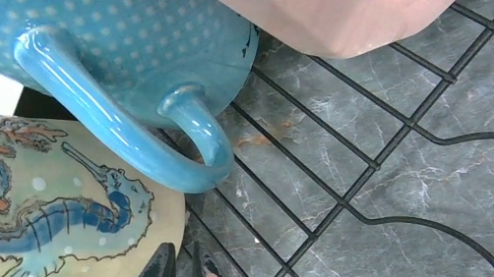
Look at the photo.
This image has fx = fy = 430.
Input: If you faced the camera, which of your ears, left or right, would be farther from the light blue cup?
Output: left
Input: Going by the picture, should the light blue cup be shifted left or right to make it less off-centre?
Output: right
